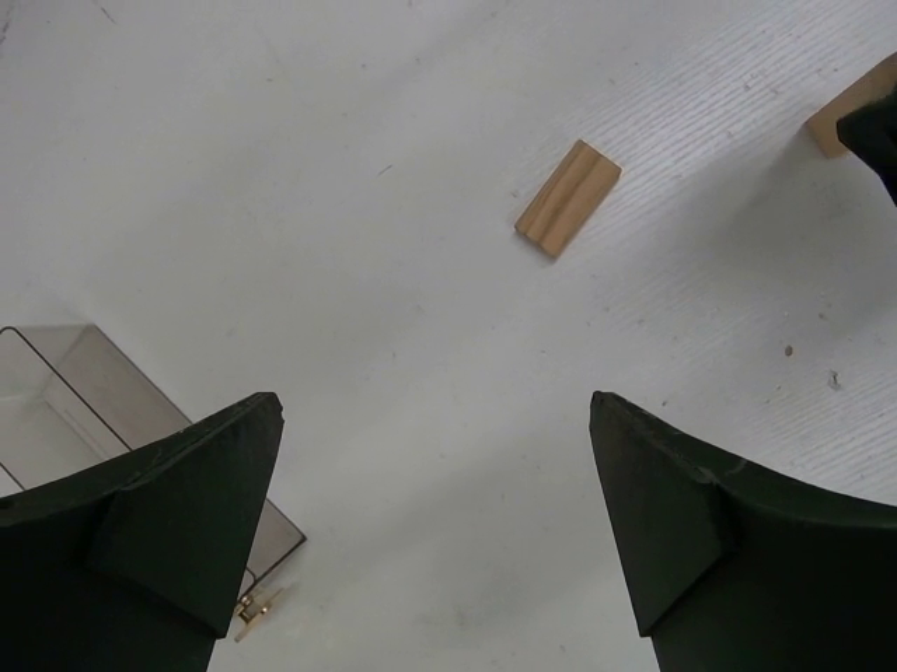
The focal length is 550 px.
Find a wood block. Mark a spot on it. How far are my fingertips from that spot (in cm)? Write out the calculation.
Where the fingertips would meet: at (430, 403), depth ≈ 14.9 cm
Wood block: at (580, 182), depth ≈ 30.0 cm
Forward = object depth - fingertip depth = 30.0 - 14.9 = 15.1 cm
Right of the fingertips ≈ 7.6 cm
Down from the fingertips ≈ -10.5 cm
Straight-line distance = sqrt(forward^2 + right^2 + down^2) = sqrt(15.1^2 + 7.6^2 + (-10.5)^2) = 19.9 cm
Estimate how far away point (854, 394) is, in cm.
28.8
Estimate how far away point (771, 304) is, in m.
0.294
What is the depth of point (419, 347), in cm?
33.8
